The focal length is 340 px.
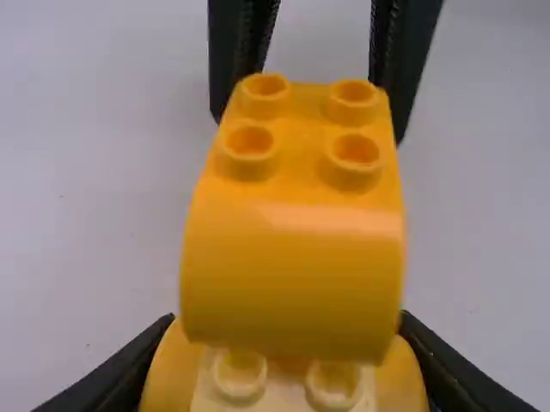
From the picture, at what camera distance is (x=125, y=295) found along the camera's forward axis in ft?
0.36

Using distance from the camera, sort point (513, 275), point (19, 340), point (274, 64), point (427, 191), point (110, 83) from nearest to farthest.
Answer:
point (19, 340) < point (513, 275) < point (427, 191) < point (110, 83) < point (274, 64)

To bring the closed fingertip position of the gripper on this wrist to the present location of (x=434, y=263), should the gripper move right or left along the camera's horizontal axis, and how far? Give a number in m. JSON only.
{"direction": "right", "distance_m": 0.057}

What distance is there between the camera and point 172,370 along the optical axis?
0.206ft

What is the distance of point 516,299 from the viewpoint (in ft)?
0.39

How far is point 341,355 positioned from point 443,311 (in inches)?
3.09

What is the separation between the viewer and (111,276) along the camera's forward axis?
115 mm

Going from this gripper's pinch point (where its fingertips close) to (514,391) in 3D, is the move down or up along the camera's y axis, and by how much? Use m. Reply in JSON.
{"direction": "down", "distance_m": 0.020}

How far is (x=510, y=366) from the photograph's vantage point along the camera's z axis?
104 millimetres

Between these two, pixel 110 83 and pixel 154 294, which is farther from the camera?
pixel 110 83

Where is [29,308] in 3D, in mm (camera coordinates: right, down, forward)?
(-81, 32, 107)

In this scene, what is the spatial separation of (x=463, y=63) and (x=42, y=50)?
0.893 ft

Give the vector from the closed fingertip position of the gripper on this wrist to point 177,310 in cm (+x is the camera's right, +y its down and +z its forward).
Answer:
(-3.5, -0.2, 1.4)

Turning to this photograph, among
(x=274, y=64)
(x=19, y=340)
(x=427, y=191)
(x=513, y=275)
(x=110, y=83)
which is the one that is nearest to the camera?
(x=19, y=340)

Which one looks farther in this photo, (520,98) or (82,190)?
(520,98)

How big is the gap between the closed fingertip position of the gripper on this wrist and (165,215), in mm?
68

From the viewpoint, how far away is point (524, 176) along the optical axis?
0.517 ft

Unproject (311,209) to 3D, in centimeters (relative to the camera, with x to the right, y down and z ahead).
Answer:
(0.4, 0.0, 4.9)

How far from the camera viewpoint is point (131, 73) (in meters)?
0.20

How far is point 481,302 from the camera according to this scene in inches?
4.59

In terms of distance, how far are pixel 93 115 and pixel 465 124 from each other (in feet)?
0.64

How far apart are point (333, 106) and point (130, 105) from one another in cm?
15.1

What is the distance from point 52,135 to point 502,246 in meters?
0.20

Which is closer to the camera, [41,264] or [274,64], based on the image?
[41,264]

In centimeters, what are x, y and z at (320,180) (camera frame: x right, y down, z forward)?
(0.6, -0.4, 5.2)

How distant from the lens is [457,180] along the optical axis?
0.504 ft
